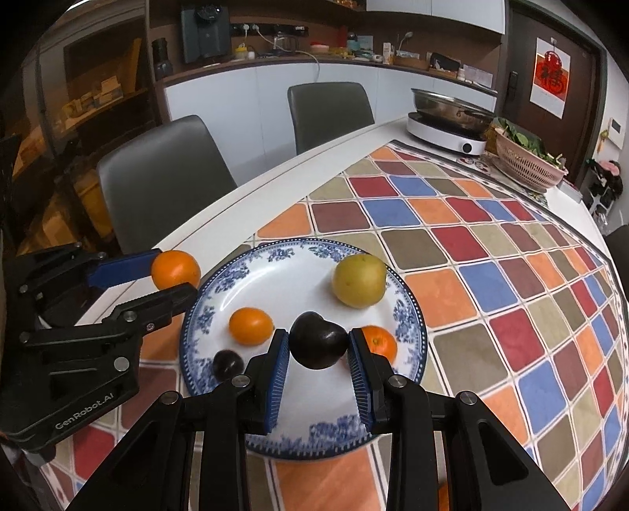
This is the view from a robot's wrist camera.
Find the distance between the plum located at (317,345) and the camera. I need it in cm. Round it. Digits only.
11
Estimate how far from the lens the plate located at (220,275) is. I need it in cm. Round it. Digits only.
24
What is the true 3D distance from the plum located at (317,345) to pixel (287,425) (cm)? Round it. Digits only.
9
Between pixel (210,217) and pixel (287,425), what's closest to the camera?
pixel (287,425)
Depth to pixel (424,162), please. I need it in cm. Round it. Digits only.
46
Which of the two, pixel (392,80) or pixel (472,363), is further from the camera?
pixel (392,80)
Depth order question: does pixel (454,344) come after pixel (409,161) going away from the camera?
No
